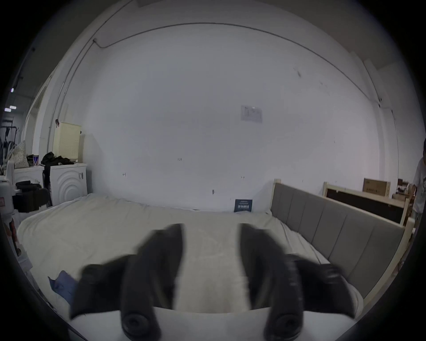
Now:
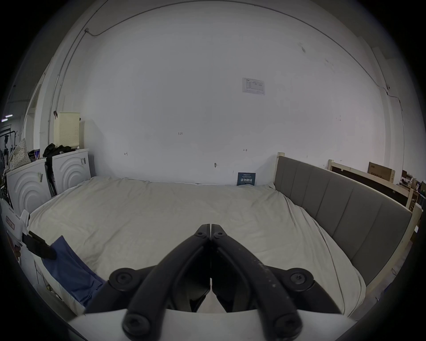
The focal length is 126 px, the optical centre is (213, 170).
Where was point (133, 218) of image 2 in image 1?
[132, 243]
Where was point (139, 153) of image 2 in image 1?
[138, 175]
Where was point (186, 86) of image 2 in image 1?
[187, 112]
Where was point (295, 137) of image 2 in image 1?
[291, 163]
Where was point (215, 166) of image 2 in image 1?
[213, 193]
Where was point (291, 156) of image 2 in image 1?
[287, 182]
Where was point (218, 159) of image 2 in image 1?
[216, 186]
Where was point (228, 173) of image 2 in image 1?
[225, 199]
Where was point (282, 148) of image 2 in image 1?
[278, 174]
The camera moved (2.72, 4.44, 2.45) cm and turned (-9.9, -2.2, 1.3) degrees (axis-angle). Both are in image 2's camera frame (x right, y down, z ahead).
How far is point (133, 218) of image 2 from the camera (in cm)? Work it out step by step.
Match in image 1: (132, 243)
Lens distortion: too large to triangulate
Depth ≈ 55.2 cm
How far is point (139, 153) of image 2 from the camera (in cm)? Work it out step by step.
Match in image 1: (138, 175)
Lens distortion: too large to triangulate
Depth ≈ 116.2 cm
